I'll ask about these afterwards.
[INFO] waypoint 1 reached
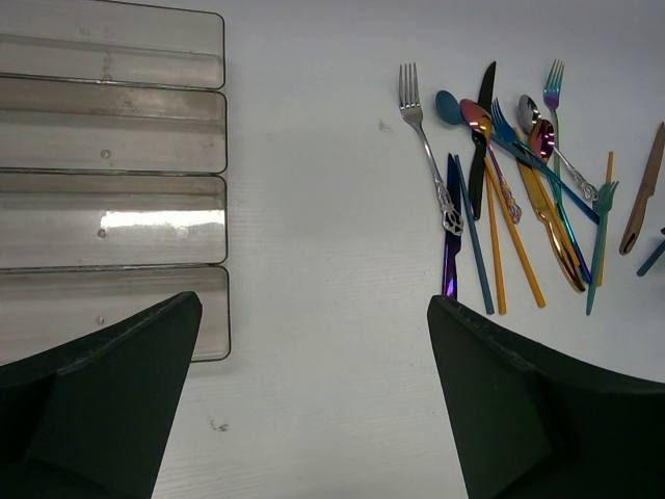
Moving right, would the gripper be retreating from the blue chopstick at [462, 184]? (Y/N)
N.
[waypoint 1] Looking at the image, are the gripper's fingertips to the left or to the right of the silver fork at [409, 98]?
Left.
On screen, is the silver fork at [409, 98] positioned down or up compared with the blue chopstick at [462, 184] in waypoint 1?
Up.
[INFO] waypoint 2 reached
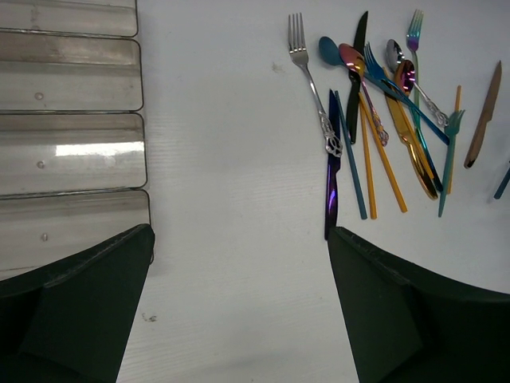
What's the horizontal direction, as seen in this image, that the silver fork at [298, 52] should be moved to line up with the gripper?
Left.
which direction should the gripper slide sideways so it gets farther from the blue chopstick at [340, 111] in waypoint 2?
Left.
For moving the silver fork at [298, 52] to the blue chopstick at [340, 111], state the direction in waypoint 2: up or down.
Down.
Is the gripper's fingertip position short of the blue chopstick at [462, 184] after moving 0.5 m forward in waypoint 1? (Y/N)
N.
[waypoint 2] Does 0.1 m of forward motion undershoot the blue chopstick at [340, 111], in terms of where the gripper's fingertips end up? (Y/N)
Y.
